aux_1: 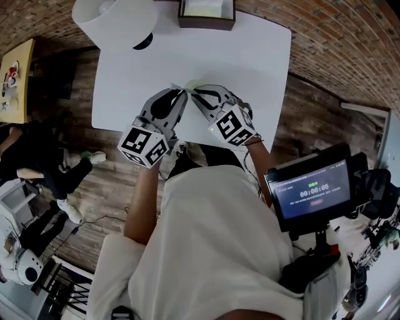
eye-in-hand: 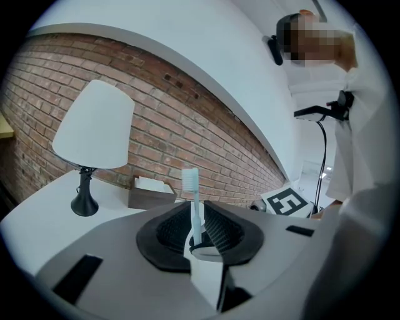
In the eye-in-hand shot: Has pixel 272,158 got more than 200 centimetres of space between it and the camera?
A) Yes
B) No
B)
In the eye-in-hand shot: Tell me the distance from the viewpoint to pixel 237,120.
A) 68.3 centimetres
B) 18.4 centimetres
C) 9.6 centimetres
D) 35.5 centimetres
A)
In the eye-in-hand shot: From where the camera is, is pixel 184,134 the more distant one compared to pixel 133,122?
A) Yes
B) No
A)
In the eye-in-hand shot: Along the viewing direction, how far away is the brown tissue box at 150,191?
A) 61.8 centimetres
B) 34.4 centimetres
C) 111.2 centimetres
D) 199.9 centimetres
B)
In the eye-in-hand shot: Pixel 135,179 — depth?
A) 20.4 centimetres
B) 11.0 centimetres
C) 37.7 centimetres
C)
